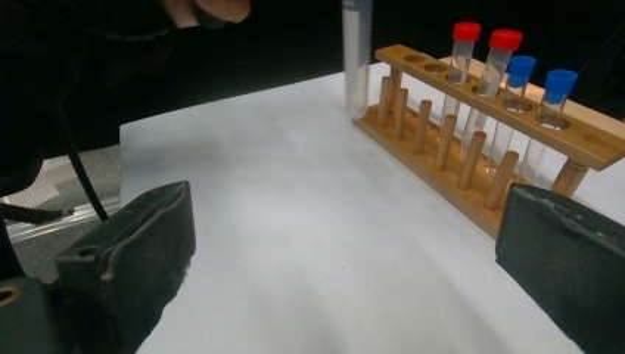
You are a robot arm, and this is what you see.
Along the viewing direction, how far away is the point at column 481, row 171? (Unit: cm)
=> 30.6 centimeters
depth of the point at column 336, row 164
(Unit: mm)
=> 349 millimeters
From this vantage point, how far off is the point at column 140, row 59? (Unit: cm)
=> 28.2 centimeters
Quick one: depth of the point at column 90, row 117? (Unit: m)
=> 1.130 meters
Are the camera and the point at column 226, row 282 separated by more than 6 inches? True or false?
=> true
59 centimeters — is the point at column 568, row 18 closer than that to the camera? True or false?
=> false
